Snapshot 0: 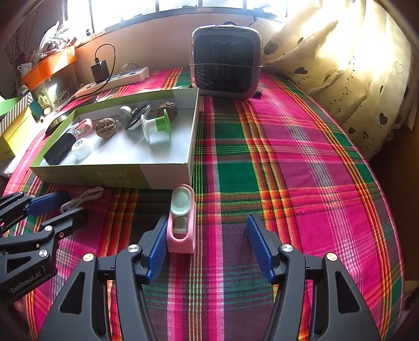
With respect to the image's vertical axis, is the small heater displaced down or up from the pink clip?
up
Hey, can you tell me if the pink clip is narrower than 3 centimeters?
Yes.
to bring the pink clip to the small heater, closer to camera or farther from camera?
farther
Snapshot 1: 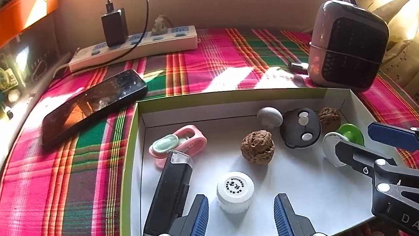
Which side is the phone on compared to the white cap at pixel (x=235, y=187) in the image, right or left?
left
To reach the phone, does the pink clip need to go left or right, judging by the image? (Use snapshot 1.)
left
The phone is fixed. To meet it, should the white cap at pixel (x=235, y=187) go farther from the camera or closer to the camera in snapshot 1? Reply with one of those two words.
farther
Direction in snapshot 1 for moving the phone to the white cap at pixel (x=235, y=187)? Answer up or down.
down
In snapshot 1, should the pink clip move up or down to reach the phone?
up
